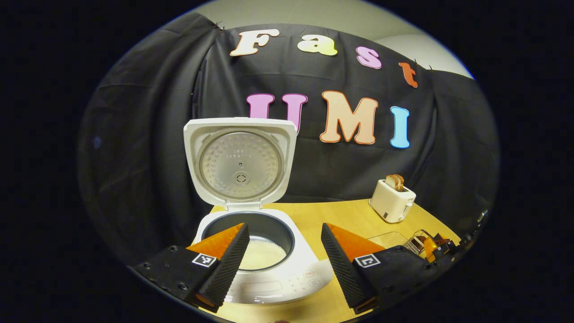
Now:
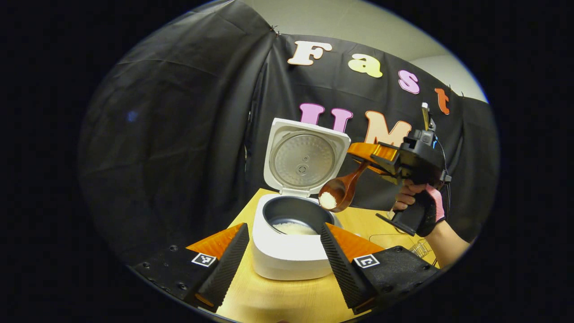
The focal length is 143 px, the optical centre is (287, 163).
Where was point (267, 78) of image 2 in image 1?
[207, 76]
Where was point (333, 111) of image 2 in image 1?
[285, 98]
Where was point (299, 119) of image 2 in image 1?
[246, 114]
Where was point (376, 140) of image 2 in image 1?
[340, 122]
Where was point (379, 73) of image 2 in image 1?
[334, 51]
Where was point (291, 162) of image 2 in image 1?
[224, 171]
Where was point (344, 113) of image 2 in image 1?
[297, 98]
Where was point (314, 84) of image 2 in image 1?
[259, 72]
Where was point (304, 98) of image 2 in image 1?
[250, 89]
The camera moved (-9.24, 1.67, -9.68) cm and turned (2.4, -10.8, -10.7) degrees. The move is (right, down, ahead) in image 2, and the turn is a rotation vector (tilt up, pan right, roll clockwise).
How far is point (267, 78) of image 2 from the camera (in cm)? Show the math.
Match in image 1: (207, 76)
Lens distortion: too large to triangulate
Depth by eye ≈ 68.5 cm
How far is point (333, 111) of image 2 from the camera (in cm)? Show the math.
Match in image 1: (285, 98)
Lens distortion: too large to triangulate
Depth by eye ≈ 70.9 cm
